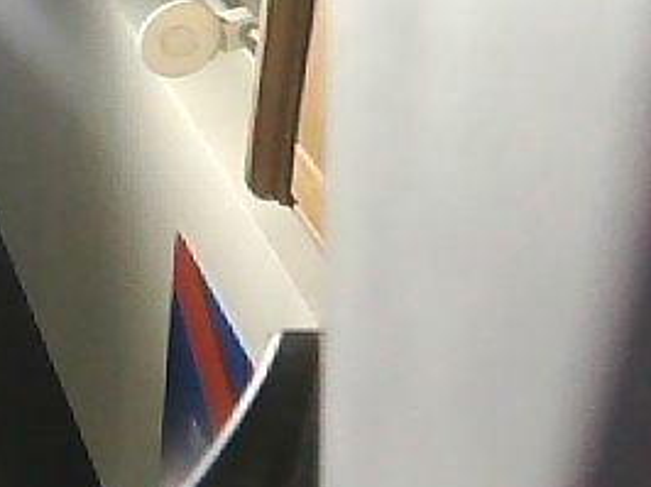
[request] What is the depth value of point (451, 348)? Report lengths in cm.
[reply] 5.3 centimeters.
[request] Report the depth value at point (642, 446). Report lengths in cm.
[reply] 4.7 centimeters.
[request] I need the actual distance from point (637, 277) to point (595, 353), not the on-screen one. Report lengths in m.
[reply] 0.003 meters.
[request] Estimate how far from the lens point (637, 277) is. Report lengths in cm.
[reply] 4.4 centimeters.
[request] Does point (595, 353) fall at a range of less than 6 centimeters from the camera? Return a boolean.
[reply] True
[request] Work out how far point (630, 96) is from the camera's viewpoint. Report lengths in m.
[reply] 0.041 meters.
